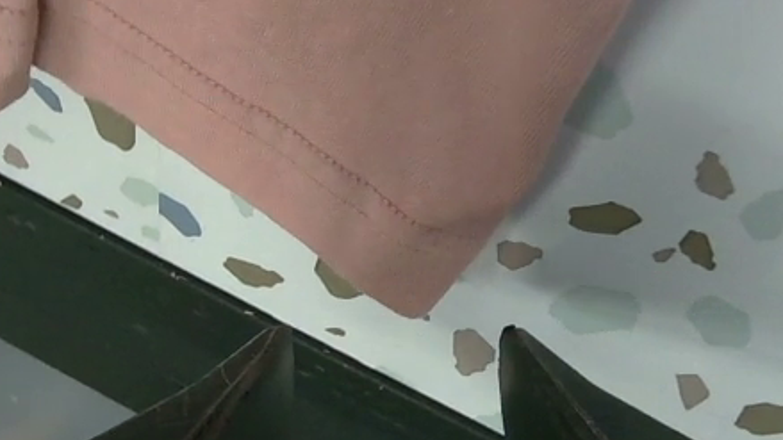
Counting only the direction the gripper points, the pink cloth at (357, 11) is ahead of the jaw tips by 0.032 m.
The arm's lateral step to align the jaws with the pink cloth at (357, 11) is 0.007 m to the left.
